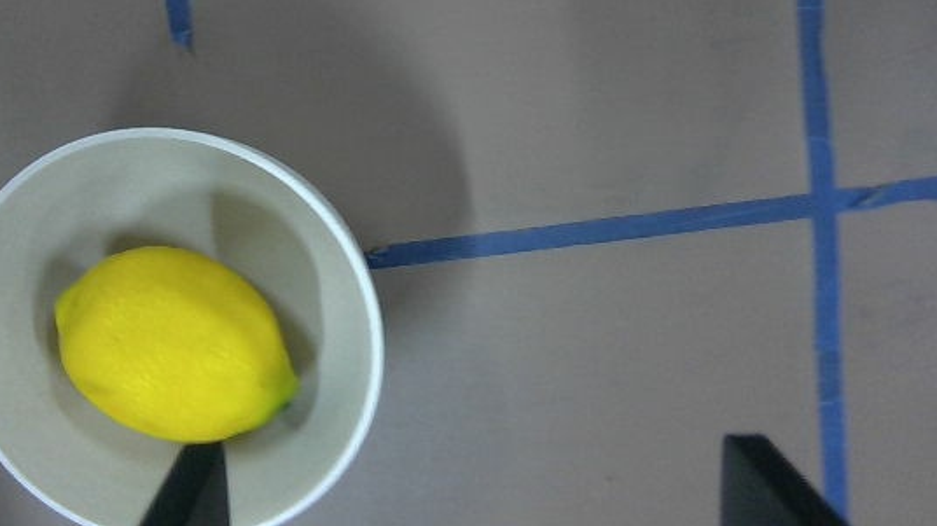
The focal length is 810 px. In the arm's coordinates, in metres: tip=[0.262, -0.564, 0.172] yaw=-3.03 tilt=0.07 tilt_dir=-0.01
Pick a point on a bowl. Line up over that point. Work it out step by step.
Bowl: pixel (104, 194)
Where the gripper would land: (470, 259)
Offset right in the image: about -0.142 m
Offset up in the image: about 0.034 m
Image right, in the arm's axes = (cos(yaw), sin(yaw)) = (cos(-3.03), sin(-3.03)) = (-0.994, -0.111)
Image up, in the arm's axes = (-sin(yaw), cos(yaw)) = (0.111, -0.994)
Move = offset right * image right + offset up * image up = -0.142 * (-0.994, -0.111) + 0.034 * (0.111, -0.994) = (0.145, -0.018) m
Target = tip + move = (0.262, -0.564) + (0.145, -0.018) = (0.407, -0.582) m
Distance to move = sqrt(0.145^2 + (-0.018)^2) = 0.146 m
Lined up before moving (within 0.02 m)? 0.146 >= 0.02, so no
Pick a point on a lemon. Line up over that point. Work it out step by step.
Lemon: pixel (170, 343)
Where the gripper would land: (470, 259)
Offset right in the image: about -0.105 m
Offset up in the image: about -0.015 m
Image right, in the arm's axes = (cos(yaw), sin(yaw)) = (cos(-3.03), sin(-3.03)) = (-0.994, -0.111)
Image up, in the arm's axes = (-sin(yaw), cos(yaw)) = (0.111, -0.994)
Move = offset right * image right + offset up * image up = -0.105 * (-0.994, -0.111) + (-0.015) * (0.111, -0.994) = (0.103, 0.027) m
Target = tip + move = (0.262, -0.564) + (0.103, 0.027) = (0.365, -0.537) m
Distance to move = sqrt(0.103^2 + 0.027^2) = 0.106 m
Lined up before moving (within 0.02 m)? 0.106 >= 0.02, so no
